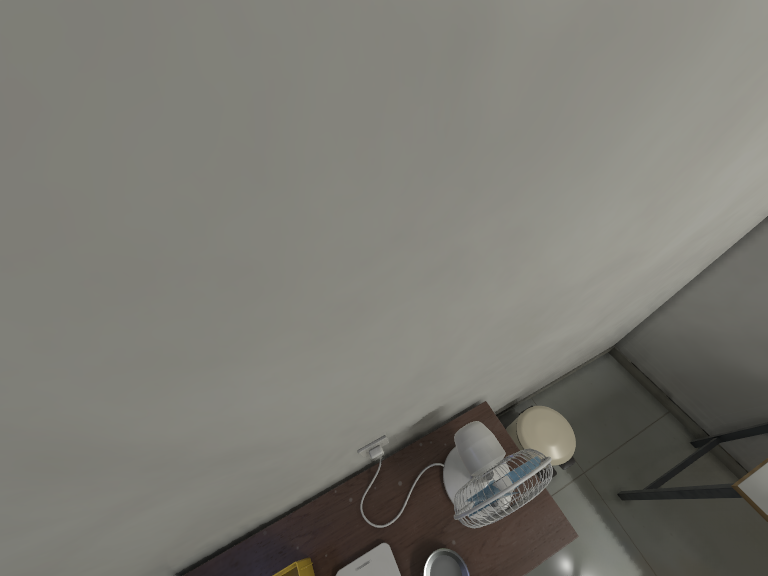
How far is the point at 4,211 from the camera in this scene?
0.140 meters

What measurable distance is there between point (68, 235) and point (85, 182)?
0.111 ft

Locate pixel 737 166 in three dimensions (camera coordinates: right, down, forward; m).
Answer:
(0.629, -0.216, 0.543)

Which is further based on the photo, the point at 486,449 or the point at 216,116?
the point at 486,449

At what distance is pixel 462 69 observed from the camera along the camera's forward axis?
0.620 feet

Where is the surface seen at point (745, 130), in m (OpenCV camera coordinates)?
(0.529, -0.230, 0.447)

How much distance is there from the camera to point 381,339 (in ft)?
1.330

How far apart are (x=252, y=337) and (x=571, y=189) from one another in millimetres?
377

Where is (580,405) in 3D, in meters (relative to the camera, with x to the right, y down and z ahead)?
(1.144, 0.684, 1.777)

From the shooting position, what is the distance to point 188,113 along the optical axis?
144 millimetres

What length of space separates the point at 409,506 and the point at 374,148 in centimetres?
106.4

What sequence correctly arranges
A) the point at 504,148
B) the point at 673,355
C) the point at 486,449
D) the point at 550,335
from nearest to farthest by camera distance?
the point at 504,148, the point at 486,449, the point at 550,335, the point at 673,355

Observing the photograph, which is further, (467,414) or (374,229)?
(467,414)

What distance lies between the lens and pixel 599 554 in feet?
4.620

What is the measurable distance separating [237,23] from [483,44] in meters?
0.138

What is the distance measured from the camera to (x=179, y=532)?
624mm

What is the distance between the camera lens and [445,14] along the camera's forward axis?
16.3 centimetres

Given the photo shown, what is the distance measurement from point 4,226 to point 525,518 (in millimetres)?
1186

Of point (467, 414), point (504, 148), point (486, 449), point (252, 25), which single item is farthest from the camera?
point (467, 414)

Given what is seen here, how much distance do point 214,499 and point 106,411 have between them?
0.427 metres

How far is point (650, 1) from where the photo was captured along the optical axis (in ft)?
0.704

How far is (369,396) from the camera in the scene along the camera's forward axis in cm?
54.6

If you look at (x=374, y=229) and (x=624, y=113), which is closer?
(x=374, y=229)
